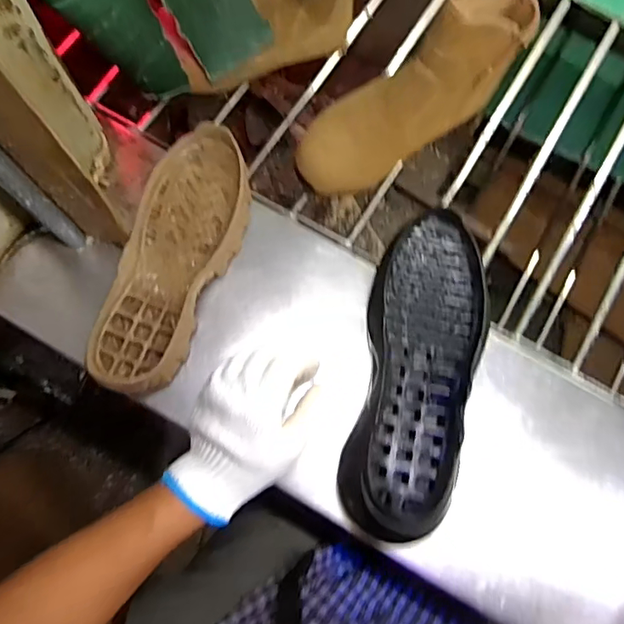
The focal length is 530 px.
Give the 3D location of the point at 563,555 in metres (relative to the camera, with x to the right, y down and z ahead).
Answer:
(0.235, 0.228, 0.488)

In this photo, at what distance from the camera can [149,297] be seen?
0.508m

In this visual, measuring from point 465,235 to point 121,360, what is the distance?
1.167ft

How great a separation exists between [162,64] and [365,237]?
0.384 m

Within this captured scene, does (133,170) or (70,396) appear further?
(70,396)

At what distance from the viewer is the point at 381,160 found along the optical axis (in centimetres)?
55.7

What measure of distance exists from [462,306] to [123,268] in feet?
1.092

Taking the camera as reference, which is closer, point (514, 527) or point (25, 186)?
point (25, 186)

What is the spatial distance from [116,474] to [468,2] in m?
1.051

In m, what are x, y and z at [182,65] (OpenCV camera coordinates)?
(-0.139, -0.265, 0.567)

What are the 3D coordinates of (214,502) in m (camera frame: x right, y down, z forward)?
(-0.081, 0.158, 0.438)

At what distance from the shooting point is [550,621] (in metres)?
0.461

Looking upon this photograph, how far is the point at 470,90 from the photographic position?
54.5 cm

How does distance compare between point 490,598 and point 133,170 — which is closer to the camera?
point 490,598

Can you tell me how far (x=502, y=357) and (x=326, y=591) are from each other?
0.323 meters

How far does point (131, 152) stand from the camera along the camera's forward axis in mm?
570

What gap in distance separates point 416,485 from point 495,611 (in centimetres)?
13.0

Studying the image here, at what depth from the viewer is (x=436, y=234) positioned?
531 mm

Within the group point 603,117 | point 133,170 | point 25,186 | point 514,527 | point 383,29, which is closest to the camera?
point 25,186

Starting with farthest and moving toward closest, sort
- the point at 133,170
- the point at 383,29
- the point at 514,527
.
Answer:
the point at 383,29 → the point at 133,170 → the point at 514,527

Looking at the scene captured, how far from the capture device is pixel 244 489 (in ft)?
1.446

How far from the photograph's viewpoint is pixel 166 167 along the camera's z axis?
1.806 ft

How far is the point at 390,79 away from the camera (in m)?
0.544
